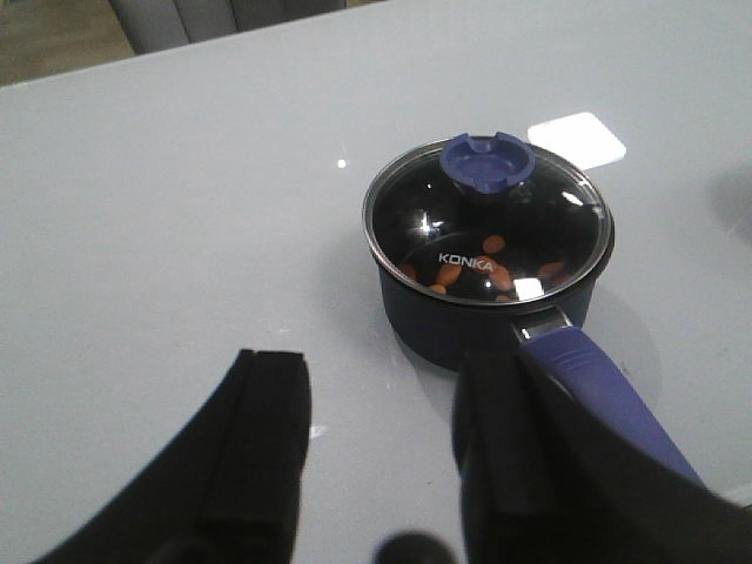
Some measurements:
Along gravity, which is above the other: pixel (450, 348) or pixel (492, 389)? Pixel (492, 389) is higher.
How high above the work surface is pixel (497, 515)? It's 11.4 inches up.
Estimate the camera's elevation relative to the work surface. The camera is at 14.8 inches.
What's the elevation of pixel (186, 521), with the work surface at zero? Its height is 12.0 inches.
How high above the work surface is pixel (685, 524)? It's 11.9 inches up.
